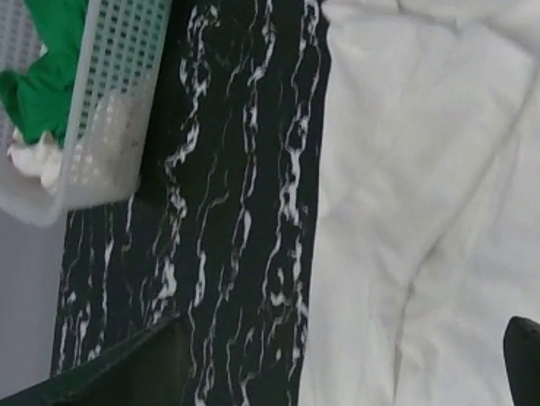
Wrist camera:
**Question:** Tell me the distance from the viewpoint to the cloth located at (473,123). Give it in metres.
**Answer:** 0.390

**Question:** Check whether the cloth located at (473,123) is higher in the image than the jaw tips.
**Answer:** yes

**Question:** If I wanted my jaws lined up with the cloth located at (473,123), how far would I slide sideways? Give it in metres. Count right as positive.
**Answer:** 0.086

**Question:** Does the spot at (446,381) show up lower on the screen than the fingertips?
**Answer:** yes

